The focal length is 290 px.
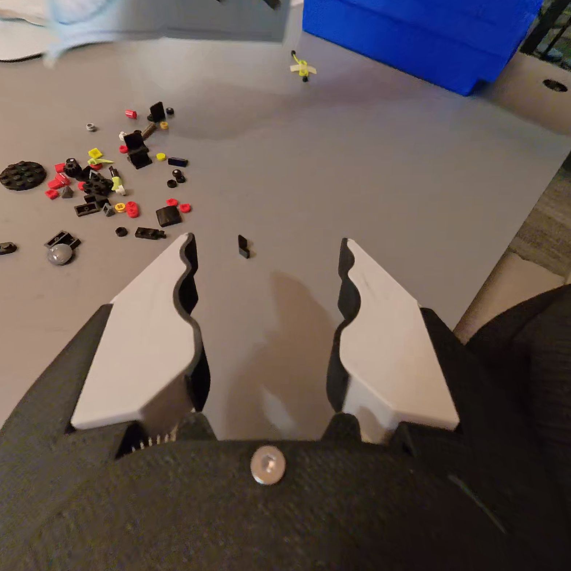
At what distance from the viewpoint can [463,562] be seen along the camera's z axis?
0.044 meters

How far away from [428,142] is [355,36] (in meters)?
0.216

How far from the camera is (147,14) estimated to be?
0.187 meters

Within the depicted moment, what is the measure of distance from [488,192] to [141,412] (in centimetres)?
34.7

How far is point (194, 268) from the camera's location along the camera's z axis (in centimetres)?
10.5

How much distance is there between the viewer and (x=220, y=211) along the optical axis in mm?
239

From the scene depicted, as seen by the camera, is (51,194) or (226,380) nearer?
(226,380)

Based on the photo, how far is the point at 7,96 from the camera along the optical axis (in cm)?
27.3

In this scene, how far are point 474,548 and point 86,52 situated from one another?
0.507 metres

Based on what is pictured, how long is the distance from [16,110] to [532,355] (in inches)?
18.74

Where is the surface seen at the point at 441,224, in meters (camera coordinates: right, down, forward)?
(0.137, -0.055, 0.263)

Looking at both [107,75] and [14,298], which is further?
[107,75]

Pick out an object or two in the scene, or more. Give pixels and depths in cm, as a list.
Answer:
- small yellow-green assembly [302,67]: 36.7 cm
- blue bin [416,2]: 33.3 cm
- table [359,180]: 27.8 cm

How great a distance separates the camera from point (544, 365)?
18.2 cm

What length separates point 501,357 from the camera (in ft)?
0.665

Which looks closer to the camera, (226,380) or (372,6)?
(226,380)

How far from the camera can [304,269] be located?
0.730ft

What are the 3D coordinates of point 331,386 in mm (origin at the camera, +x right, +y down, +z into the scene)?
(13, 28, 85)
